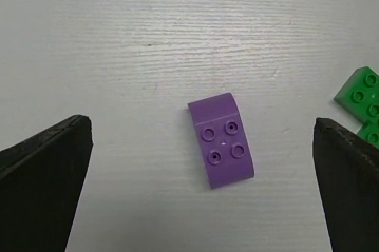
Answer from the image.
(1) How much farther forward along the gripper's pointing direction is the purple brick at [222, 154] than the fingertips? A rough figure will do. Write numbers in words.
Solution: Two inches.
